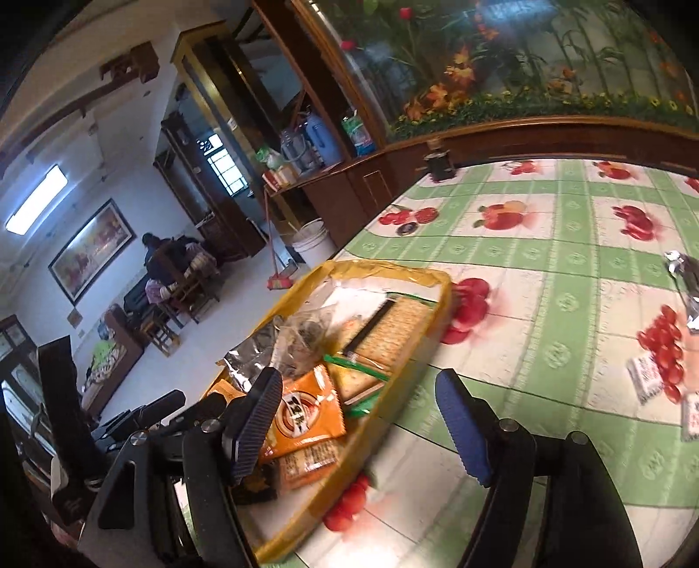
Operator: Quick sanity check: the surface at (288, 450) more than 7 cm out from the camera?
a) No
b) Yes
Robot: b
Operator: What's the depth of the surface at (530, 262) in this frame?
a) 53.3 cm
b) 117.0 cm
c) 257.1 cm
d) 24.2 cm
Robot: d
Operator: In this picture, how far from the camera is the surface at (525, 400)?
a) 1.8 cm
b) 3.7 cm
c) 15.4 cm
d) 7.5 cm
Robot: c
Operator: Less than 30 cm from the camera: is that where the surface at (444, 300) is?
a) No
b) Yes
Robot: b
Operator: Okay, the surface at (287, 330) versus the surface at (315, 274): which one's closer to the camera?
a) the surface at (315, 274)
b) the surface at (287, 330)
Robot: b
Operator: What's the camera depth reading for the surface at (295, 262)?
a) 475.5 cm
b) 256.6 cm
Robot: b
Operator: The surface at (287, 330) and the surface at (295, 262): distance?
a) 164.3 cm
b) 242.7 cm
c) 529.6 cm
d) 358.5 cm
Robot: b
